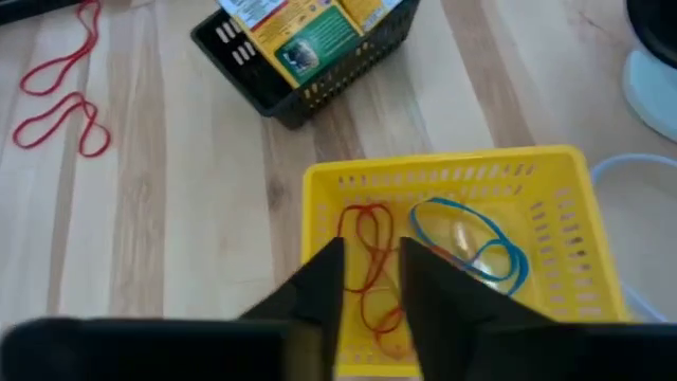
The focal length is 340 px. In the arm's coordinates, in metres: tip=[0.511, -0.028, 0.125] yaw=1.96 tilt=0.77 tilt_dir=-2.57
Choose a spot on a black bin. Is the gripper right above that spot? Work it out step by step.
Black bin: pixel (306, 90)
Going straight down, the gripper lands at: (388, 293)
Offset right in the image ≈ -0.048 m
Offset up in the image ≈ 0.132 m
Image right, in the arm's axes = (cos(yaw), sin(yaw)) = (cos(1.96), sin(1.96)) = (-0.379, 0.925)
Image up, in the arm's axes = (-sin(yaw), cos(yaw)) = (-0.925, -0.379)
Move = offset right × image right + offset up × image up = -0.048 × (-0.379, 0.925) + 0.132 × (-0.925, -0.379) = (-0.104, -0.094) m
Target = tip + move = (0.511, -0.028) + (-0.104, -0.094) = (0.407, -0.122) m
Length of the move = √((-0.104)² + (-0.094)²) = 0.140 m
Lined up (within 0.02 m)? 0.140 ≥ 0.02, so no
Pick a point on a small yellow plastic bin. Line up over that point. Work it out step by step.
Small yellow plastic bin: pixel (318, 185)
Going straight down, the gripper lands at: (388, 293)
Offset right in the image ≈ -0.037 m
Offset up in the image ≈ 0.060 m
Image right, in the arm's axes = (cos(yaw), sin(yaw)) = (cos(1.96), sin(1.96)) = (-0.379, 0.925)
Image up, in the arm's axes = (-sin(yaw), cos(yaw)) = (-0.925, -0.379)
Move = offset right × image right + offset up × image up = -0.037 × (-0.379, 0.925) + 0.060 × (-0.925, -0.379) = (-0.041, -0.057) m
Target = tip + move = (0.511, -0.028) + (-0.041, -0.057) = (0.470, -0.085) m
Length of the move = √((-0.041)² + (-0.057)²) = 0.070 m
Lined up before the move (within 0.02 m)? 0.070 ≥ 0.02, so no
